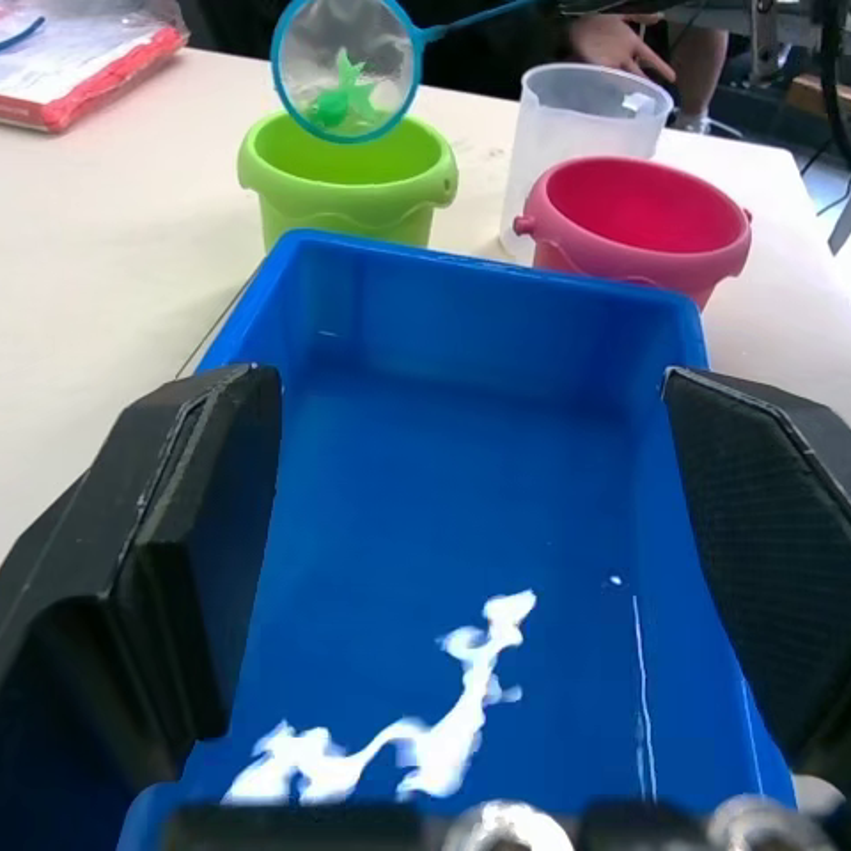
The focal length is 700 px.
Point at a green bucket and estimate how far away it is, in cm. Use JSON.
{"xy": [382, 187], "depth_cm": 31.2}
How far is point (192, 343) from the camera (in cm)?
36.5
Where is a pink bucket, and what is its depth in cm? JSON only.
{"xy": [594, 194], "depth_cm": 37.7}
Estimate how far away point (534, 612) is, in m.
0.256
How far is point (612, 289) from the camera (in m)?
0.307
